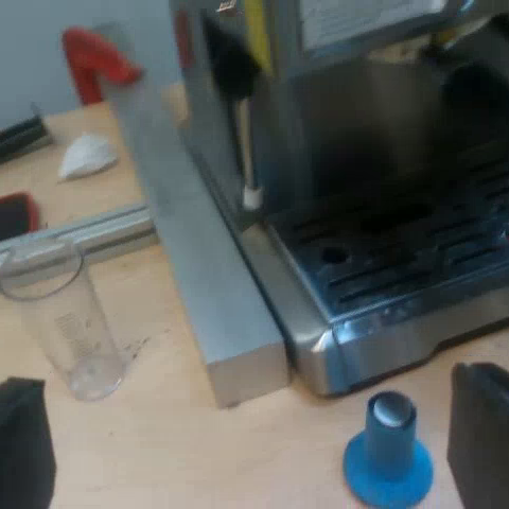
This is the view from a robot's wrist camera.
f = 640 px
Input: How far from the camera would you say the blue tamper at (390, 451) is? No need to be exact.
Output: 34 cm
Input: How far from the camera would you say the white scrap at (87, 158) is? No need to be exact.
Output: 62 cm
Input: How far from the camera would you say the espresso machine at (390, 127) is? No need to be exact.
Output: 46 cm
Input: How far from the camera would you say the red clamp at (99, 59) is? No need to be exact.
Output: 67 cm
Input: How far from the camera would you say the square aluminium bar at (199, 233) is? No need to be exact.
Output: 48 cm
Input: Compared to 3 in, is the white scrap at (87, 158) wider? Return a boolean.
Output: False
